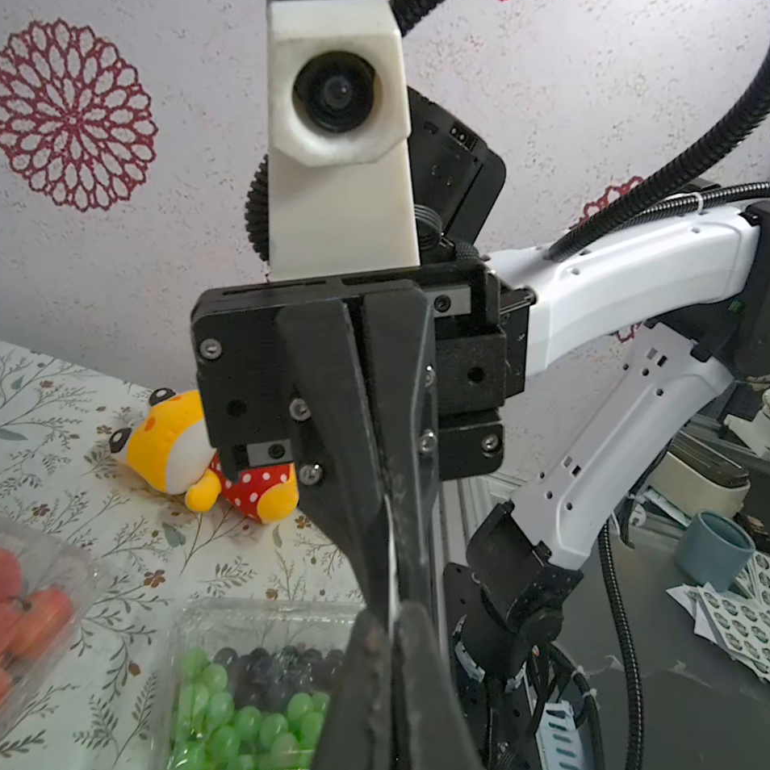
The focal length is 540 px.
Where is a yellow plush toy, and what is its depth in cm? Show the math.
Pixel: (169, 453)
Endpoints: (146, 417), (278, 520)
Size in the image = √((278 - 146)² + (520 - 417)²) = 167 px
Actual size ≈ 16.5 cm
Depth = focal length × actual size / size in the image = 540 × 16.5 / 167 = 53.4 cm
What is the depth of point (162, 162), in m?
0.665
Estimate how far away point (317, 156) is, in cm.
13.8
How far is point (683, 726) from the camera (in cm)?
51.9
